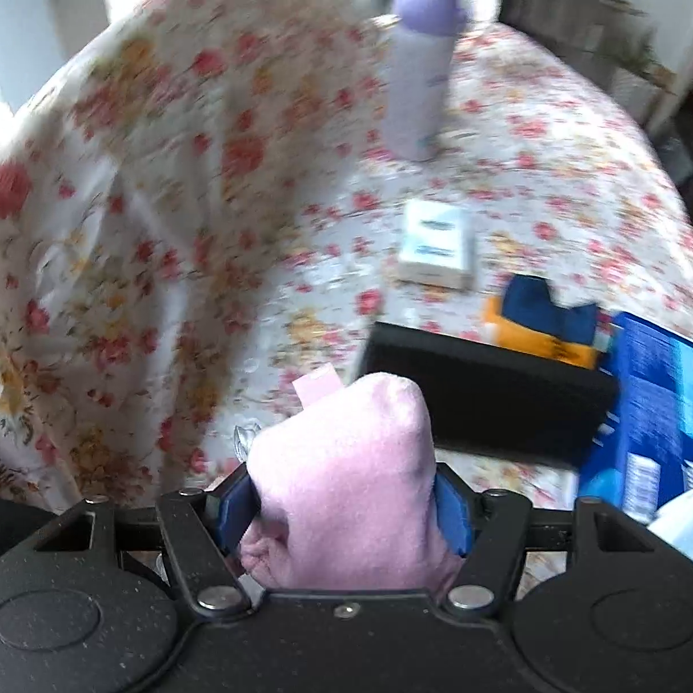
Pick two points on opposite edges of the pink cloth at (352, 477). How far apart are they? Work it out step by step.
True size ≈ 5.3 cm
Edge pixels: (250, 477), (434, 478)
Size in the image = √((434 − 250)² + (478 − 477)²) = 184 px
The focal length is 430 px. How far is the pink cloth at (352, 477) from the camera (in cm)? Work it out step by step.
Depth = focal length × true size / size in the image = 430 × 5.3 / 184 = 12.4 cm
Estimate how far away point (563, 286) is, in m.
0.330
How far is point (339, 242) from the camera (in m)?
0.337
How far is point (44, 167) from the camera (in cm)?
15.2
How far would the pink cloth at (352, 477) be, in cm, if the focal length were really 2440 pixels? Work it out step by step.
Depth = focal length × true size / size in the image = 2440 × 5.3 / 184 = 70.3 cm
